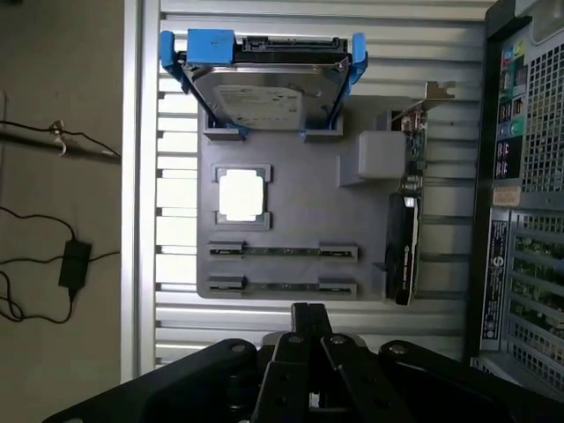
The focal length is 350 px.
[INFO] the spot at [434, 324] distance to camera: 14.2 in
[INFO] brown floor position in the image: [61, 71]
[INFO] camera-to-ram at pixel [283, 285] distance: 13.9 in
